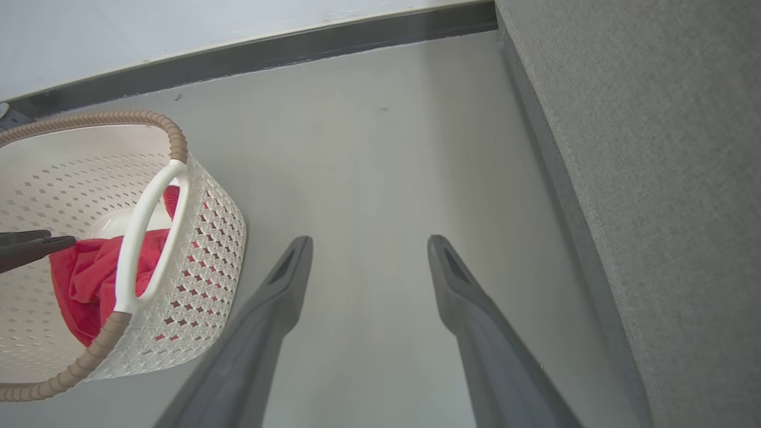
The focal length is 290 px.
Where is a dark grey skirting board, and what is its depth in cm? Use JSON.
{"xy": [461, 19], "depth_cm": 44.5}
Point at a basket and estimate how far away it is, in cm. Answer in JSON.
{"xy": [88, 171], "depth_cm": 33.0}
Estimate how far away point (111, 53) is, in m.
0.456
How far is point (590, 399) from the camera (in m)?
0.263
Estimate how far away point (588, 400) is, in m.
0.263
